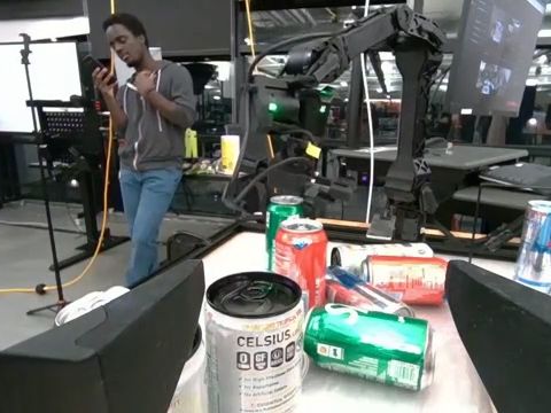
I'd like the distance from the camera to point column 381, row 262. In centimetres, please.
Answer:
49.7
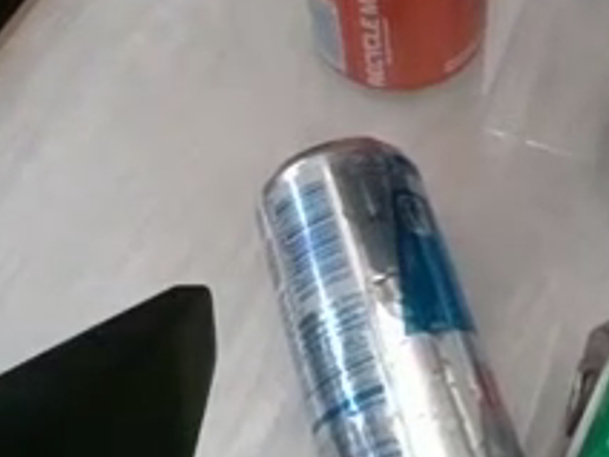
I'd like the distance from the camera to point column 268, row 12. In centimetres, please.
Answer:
36.3
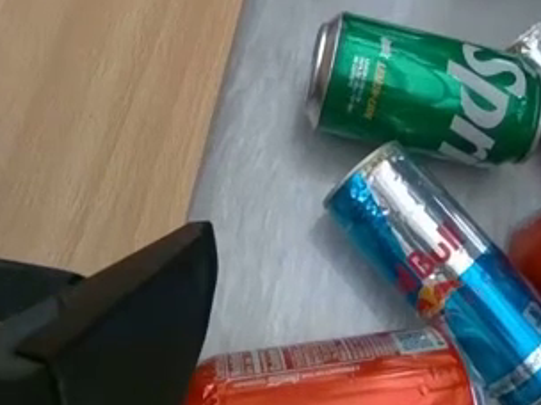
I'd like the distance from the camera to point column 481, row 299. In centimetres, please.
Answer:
25.2
